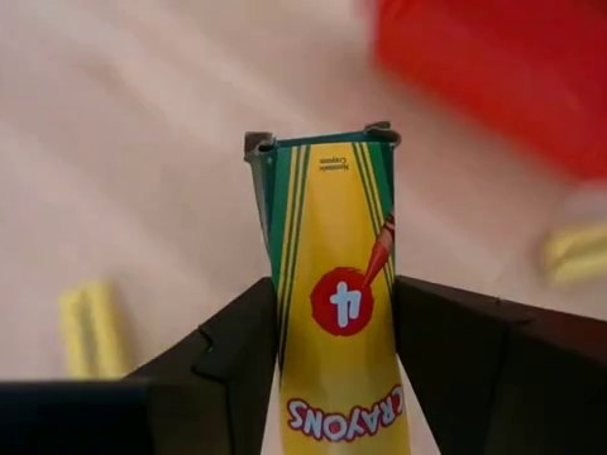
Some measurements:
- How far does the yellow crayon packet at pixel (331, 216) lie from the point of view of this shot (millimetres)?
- 86 millimetres
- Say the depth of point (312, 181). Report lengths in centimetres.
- 8.6 centimetres
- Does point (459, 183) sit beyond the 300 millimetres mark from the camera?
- no
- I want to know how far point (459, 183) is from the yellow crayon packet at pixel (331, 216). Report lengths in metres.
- 0.144 metres
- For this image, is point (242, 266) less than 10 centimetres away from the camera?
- no
